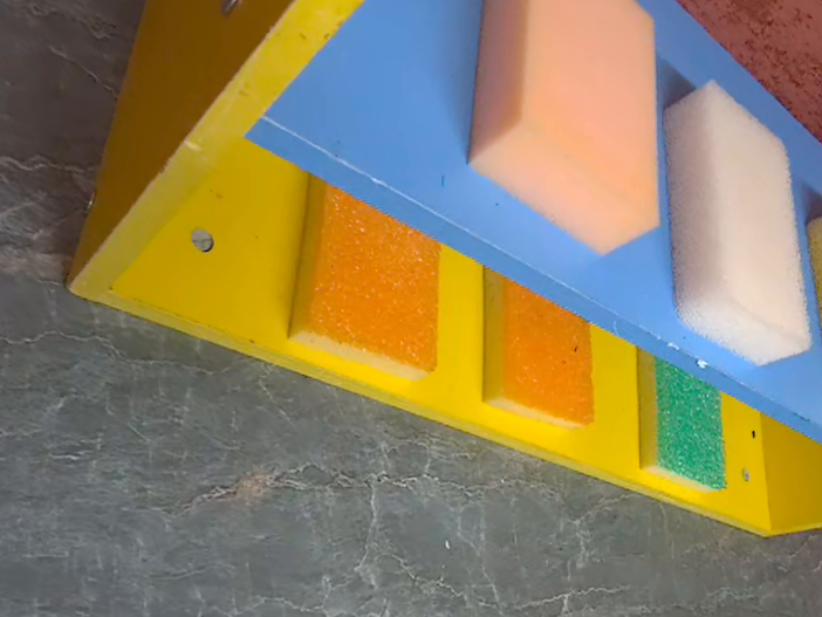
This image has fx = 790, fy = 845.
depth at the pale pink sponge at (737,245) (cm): 34.3
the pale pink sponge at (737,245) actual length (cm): 12.0
